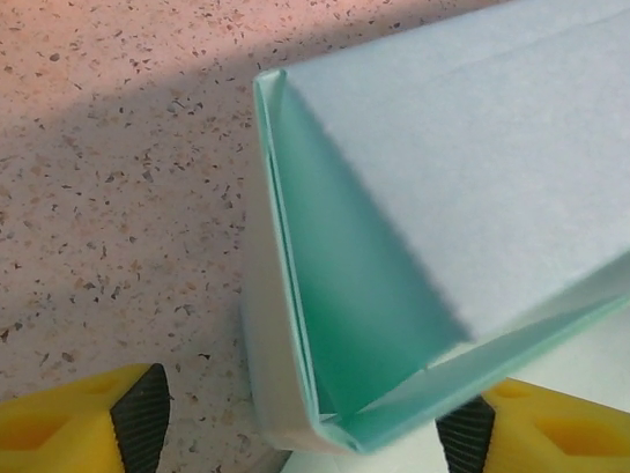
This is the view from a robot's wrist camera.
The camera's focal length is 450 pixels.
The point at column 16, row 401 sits 3 inches from the camera.
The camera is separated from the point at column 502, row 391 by 3 inches.
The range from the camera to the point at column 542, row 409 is 3 inches.
